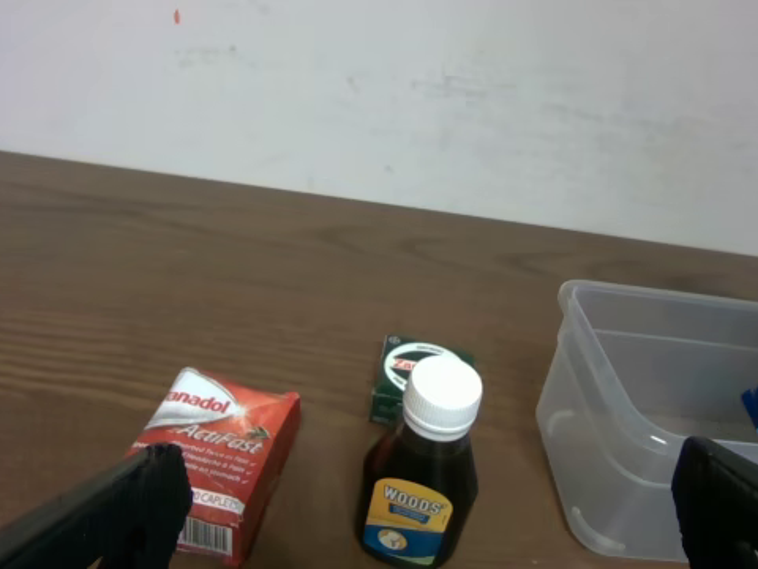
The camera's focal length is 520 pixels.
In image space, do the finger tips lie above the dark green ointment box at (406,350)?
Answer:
No.
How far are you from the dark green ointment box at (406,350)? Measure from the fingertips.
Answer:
24.9 centimeters away.
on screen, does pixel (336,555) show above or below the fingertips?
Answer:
In the photo, pixel (336,555) is below the fingertips.
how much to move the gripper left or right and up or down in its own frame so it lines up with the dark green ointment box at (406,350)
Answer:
It's 0.9 centimeters to the left and 11.8 centimeters down.
